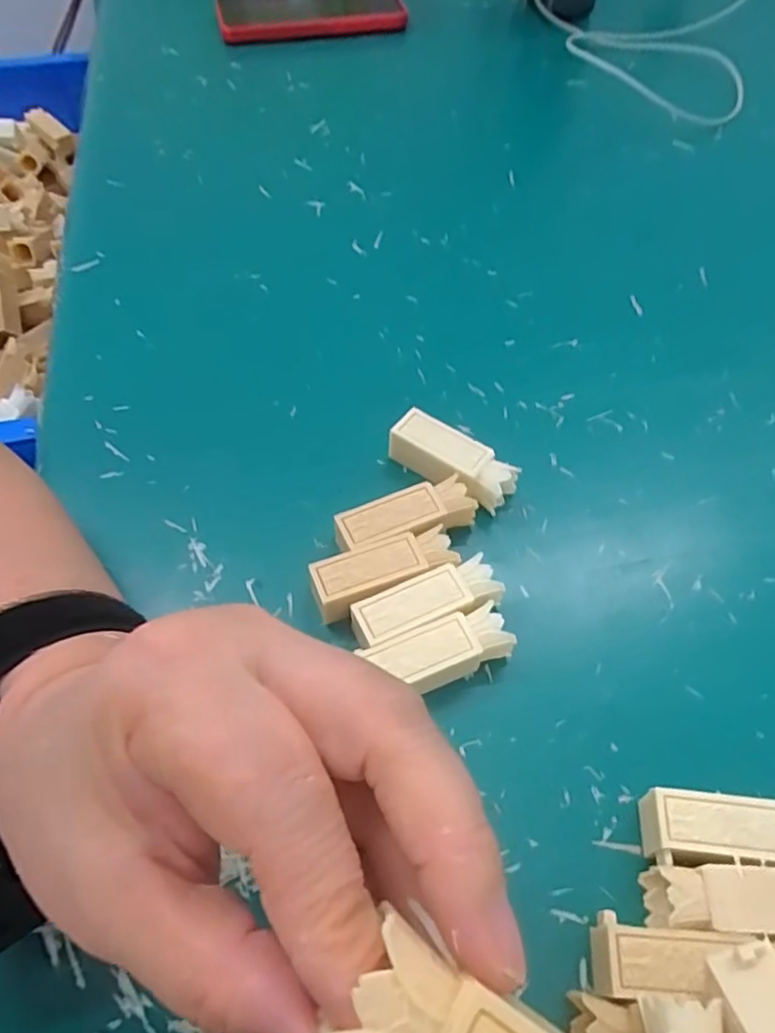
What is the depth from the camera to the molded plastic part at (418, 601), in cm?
26.8
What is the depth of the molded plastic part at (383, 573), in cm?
27.7
